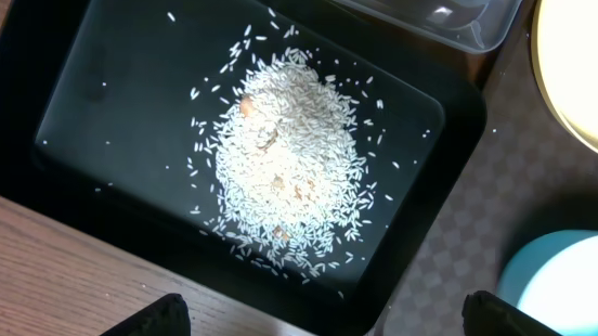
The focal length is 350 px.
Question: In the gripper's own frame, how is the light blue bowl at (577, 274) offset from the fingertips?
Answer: right 7.4 inches; down 3.9 inches; forward 5.3 inches

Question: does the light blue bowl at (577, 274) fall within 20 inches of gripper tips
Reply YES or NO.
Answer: YES

